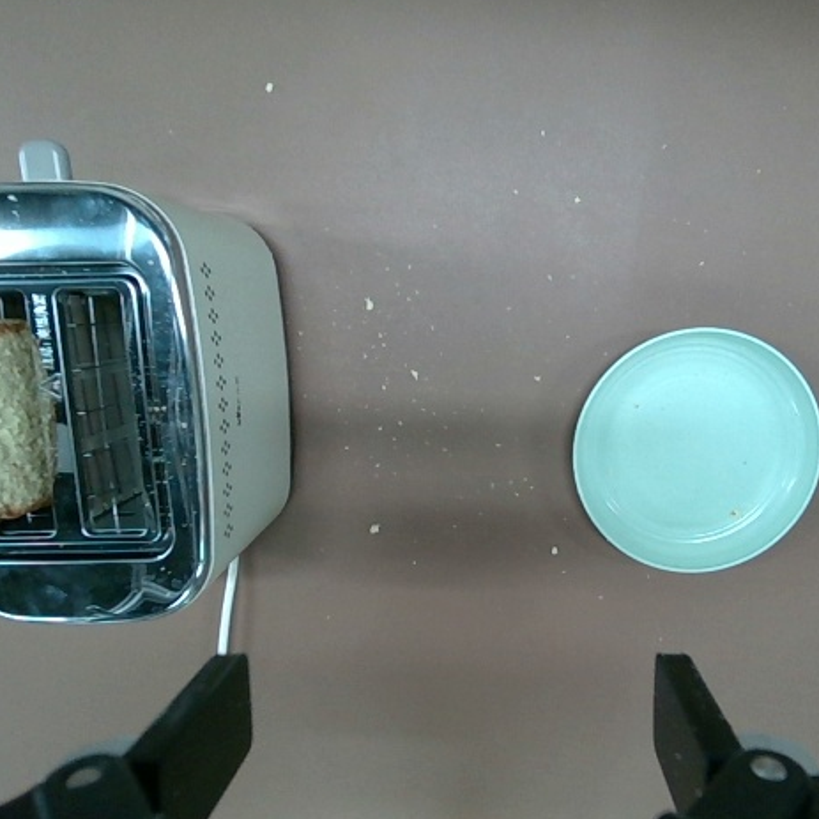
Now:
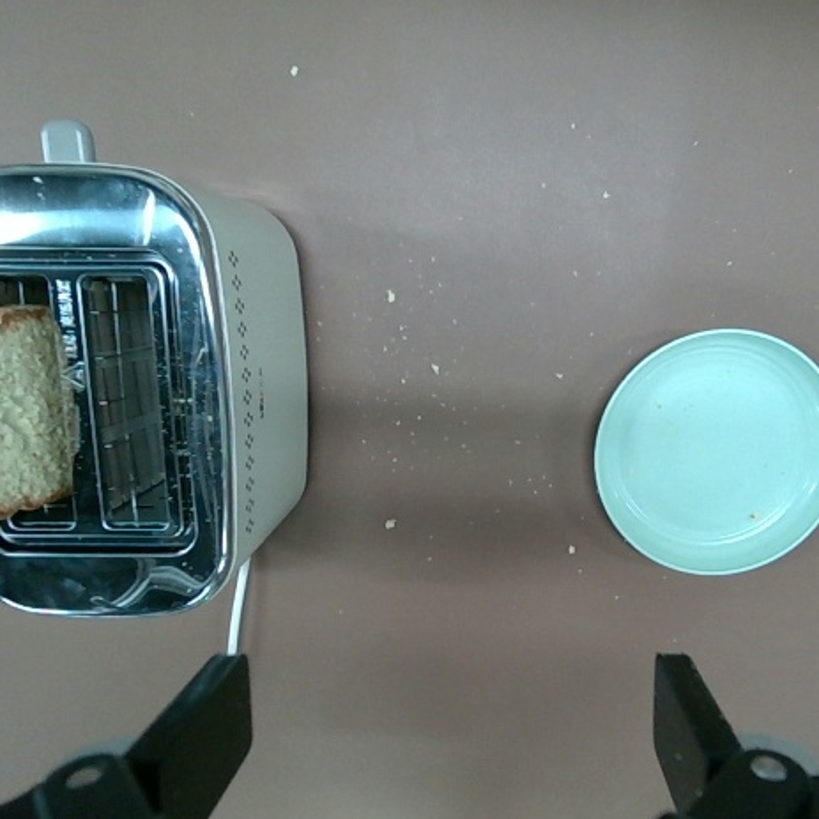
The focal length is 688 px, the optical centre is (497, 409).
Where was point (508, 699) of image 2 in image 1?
[497, 701]
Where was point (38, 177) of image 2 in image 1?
[12, 195]
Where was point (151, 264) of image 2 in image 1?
[123, 277]
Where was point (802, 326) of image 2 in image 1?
[776, 323]
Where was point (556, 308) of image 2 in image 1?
[532, 312]
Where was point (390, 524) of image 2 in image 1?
[374, 529]
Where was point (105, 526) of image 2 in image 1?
[85, 533]
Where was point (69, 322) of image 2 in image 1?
[46, 335]
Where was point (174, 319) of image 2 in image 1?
[147, 329]
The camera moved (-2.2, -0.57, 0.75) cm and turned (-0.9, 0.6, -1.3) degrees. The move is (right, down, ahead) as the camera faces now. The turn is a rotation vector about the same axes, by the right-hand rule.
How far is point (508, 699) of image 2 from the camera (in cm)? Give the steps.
Same point in image 1: (497, 701)
Lens distortion: small
With the camera's turn undone = (497, 701) rotated by (0.9, -0.6, 1.3) degrees = (483, 688)
Parallax in x = 483 - 508 = -25 px
Pixels from centre = 483 - 497 = -14 px
Depth = (focal length × move right - pixels from centre × move ahead) / parallax = (688 × (-2.2) - (-14) × 0.75) / (-25) = (-1513.6 - (-10.5)) / (-25) = -1503.1 / (-25) = 60.1 cm
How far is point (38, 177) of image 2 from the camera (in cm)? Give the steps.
Same point in image 1: (12, 195)
Lens distortion: small
With the camera's turn undone = (12, 195) rotated by (0.9, -0.6, 1.3) degrees = (4, 170)
Parallax in x = 4 - 38 = -34 px
Pixels from centre = 4 - 497 = -493 px
Depth = (focal length × move right - pixels from centre × move ahead) / parallax = (688 × (-2.2) - (-493) × 0.75) / (-34) = (-1513.6 - (-369.75)) / (-34) = -1143.85 / (-34) = 33.6 cm
